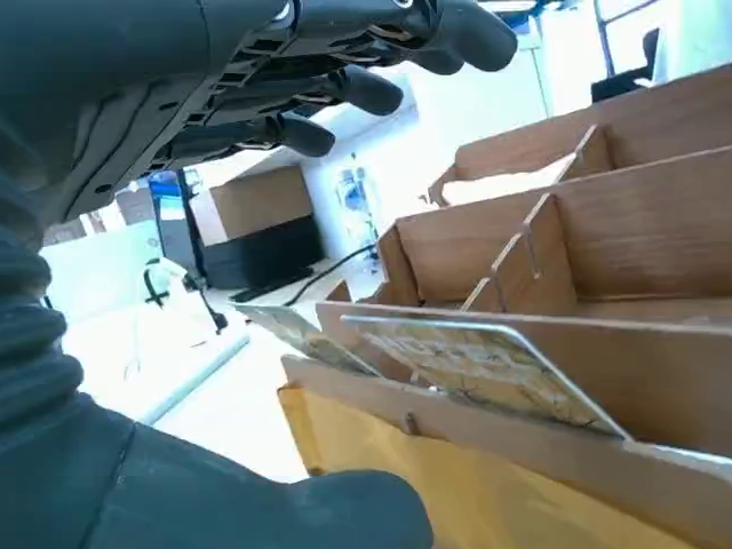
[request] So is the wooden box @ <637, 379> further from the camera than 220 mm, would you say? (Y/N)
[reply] N
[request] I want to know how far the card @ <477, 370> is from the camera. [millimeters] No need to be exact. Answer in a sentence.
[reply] Relative to the camera, the card @ <477, 370> sits at a depth of 104 mm.
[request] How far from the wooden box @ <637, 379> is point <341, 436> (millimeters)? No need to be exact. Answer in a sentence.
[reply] distance from point <341, 436> to the wooden box @ <637, 379> is roughly 126 mm
